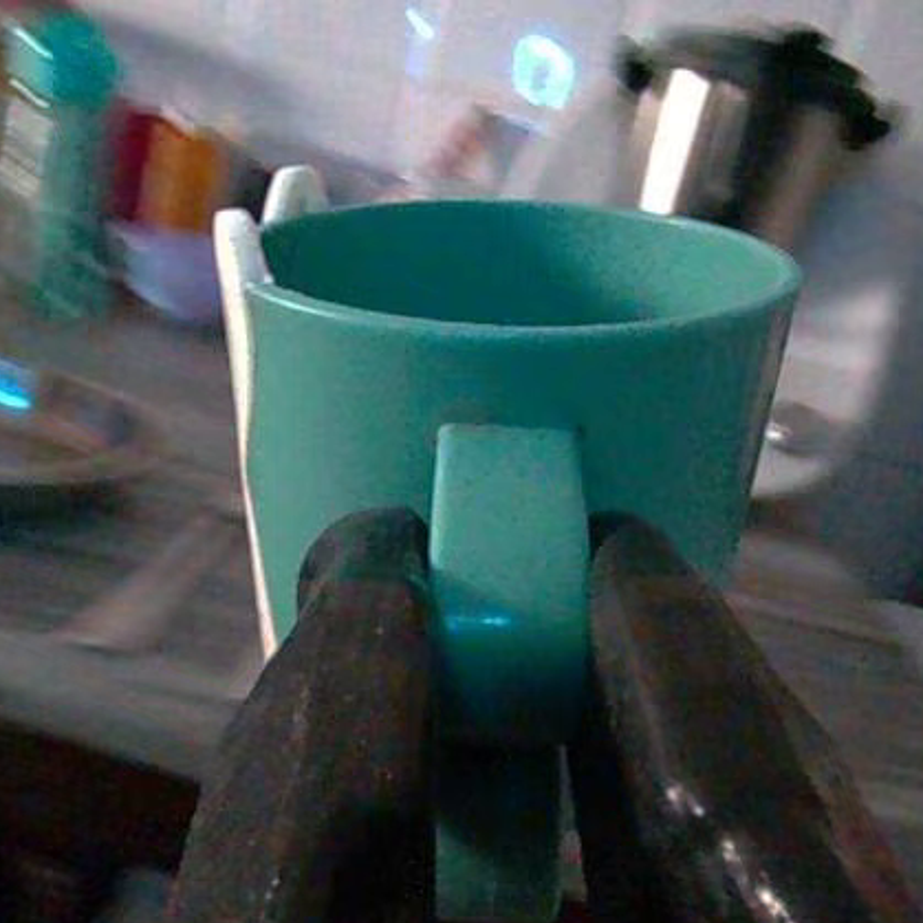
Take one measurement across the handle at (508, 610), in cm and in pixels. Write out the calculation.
Real size ≈ 5.0 cm
Opposite edges: (508, 428), (508, 921)
Size in the image = 921 − 428 = 493 px
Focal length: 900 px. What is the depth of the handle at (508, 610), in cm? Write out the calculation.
Distance = focal length × real size / size in the image = 900 × 5.0 / 493 = 9.1 cm
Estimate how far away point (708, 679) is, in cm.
6.3
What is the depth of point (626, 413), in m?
0.10
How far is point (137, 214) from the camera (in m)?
0.85
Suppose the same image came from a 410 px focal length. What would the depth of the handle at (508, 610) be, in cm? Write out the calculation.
Distance = focal length × real size / size in the image = 410 × 5.0 / 493 = 4.2 cm
